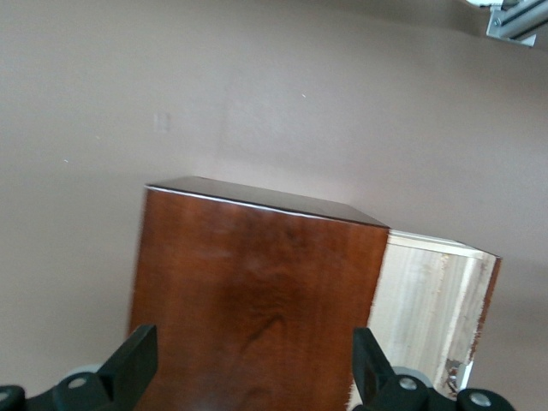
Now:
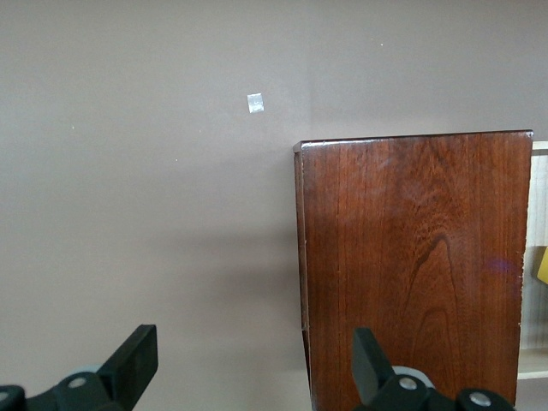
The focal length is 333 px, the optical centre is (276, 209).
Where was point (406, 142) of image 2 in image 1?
[256, 211]
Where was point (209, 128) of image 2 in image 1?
[108, 136]
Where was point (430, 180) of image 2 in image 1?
[276, 256]
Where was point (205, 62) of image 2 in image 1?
[117, 67]
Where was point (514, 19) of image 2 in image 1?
[435, 105]
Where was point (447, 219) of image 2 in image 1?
[287, 300]
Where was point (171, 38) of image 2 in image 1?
[86, 34]
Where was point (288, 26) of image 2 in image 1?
[212, 54]
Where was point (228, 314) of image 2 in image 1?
[89, 334]
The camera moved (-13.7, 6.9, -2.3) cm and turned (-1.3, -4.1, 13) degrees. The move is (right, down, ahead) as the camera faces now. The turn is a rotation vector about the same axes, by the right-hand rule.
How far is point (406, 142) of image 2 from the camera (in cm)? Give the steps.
Match in image 1: (256, 211)
Lens distortion: small
With the camera's turn undone = (256, 211) rotated by (1.3, 4.1, -13) degrees = (280, 205)
Disparity in x = 280 - 406 = -126 px
Pixels from centre = 280 - 276 = 4 px
Depth = (focal length · move right - pixels from centre · move ahead) / disparity = (333 · (-13.7) - 4 · (-2.3)) / (-126) = (-4562.1 - (-9.2)) / (-126) = -4552.9 / (-126) = 36.1 cm
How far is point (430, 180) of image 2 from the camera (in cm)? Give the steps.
Match in image 1: (276, 256)
Lens distortion: small
With the camera's turn undone = (276, 256) rotated by (1.3, 4.1, -13) degrees = (309, 245)
Disparity in x = 309 - 430 = -121 px
Pixels from centre = 309 - 276 = 33 px
Depth = (focal length · move right - pixels from centre · move ahead) / disparity = (333 · (-13.7) - 33 · (-2.3)) / (-121) = (-4562.1 - (-75.9)) / (-121) = -4486.2 / (-121) = 37.1 cm
